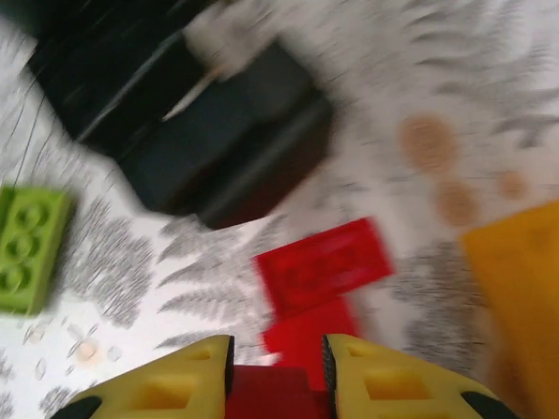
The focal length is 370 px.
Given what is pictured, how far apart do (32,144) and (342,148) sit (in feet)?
0.585

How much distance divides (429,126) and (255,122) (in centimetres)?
16.7

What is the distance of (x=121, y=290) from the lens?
0.188 meters

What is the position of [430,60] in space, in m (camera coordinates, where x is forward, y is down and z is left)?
(0.244, -0.099, -0.101)

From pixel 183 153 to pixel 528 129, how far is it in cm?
23.4

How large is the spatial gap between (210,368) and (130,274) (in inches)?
5.32

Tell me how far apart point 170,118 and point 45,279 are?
12.8 cm

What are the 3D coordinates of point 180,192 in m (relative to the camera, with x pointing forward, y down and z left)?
(0.103, -0.005, 0.028)

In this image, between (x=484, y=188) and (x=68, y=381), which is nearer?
(x=68, y=381)

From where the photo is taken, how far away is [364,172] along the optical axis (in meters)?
0.218

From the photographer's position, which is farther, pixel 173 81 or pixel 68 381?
pixel 68 381

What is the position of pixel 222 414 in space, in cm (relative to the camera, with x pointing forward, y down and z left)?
(7.0, 4.0, 1.1)

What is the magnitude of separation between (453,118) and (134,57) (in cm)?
20.6

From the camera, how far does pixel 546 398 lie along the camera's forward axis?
16.0 cm

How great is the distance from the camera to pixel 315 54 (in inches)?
9.28

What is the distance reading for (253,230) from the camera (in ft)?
0.666

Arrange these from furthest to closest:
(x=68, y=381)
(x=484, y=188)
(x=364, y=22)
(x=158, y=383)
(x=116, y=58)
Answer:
(x=364, y=22) → (x=484, y=188) → (x=68, y=381) → (x=116, y=58) → (x=158, y=383)

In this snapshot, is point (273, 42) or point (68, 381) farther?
point (68, 381)

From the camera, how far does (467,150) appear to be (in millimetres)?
229

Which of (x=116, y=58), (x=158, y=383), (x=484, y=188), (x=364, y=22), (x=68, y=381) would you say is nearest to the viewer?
(x=158, y=383)

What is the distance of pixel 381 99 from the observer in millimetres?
232

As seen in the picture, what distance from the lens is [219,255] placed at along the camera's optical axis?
0.198 m

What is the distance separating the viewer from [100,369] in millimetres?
178
